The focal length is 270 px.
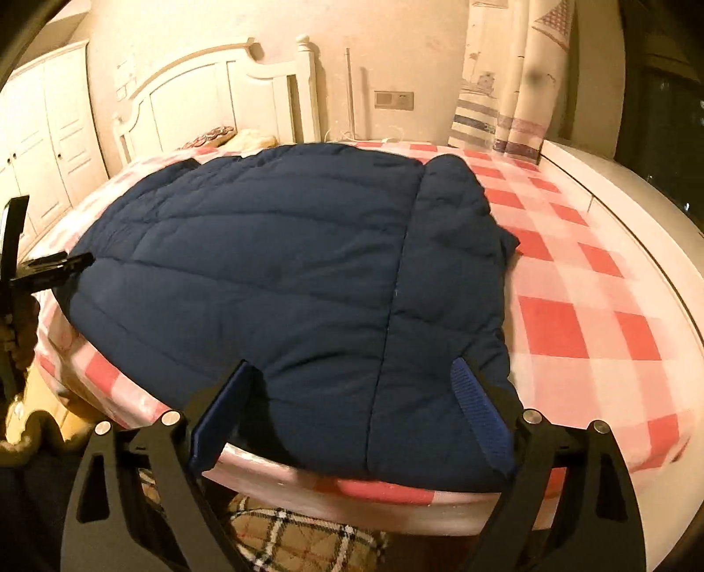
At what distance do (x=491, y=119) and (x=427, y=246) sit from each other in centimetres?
83.5

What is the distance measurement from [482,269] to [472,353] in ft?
0.17

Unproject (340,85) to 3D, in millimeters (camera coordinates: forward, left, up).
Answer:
(942, 55, 908)

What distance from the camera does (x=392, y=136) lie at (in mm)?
1075

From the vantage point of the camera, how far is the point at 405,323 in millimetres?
126

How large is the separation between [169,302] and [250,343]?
0.07 metres

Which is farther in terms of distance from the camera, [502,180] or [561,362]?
[502,180]

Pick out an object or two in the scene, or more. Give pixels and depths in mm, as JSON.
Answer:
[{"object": "checked bedspread", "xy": [567, 281], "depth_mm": 186}]

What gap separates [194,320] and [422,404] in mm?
126

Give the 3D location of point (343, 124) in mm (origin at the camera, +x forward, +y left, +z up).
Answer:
(1072, 41, 763)

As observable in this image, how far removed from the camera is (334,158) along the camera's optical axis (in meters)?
0.24

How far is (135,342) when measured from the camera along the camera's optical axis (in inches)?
5.14

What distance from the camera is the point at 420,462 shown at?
92 millimetres

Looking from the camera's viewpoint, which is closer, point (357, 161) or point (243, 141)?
point (357, 161)

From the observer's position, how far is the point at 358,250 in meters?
0.15

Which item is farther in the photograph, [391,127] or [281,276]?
[391,127]

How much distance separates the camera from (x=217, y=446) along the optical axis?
0.228 feet

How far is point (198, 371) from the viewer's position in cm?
12.1
